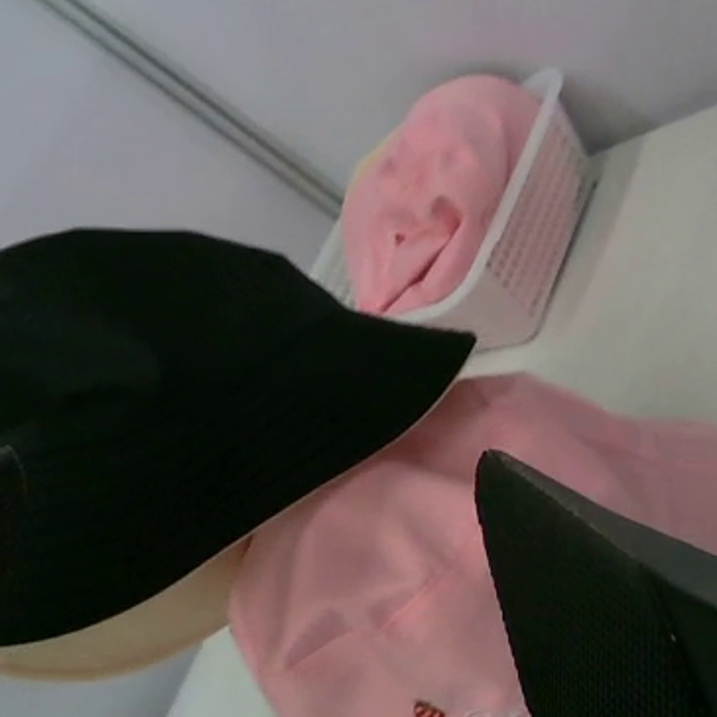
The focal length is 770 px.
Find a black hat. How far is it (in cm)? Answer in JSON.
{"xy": [178, 385], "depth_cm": 26.8}
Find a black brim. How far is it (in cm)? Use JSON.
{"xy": [134, 513], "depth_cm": 25.7}
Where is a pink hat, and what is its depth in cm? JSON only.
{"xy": [365, 611], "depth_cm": 27.7}
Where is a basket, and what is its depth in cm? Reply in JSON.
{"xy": [501, 296], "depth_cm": 62.7}
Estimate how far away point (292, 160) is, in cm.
102.6
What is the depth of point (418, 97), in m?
0.807
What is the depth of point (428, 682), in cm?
27.9
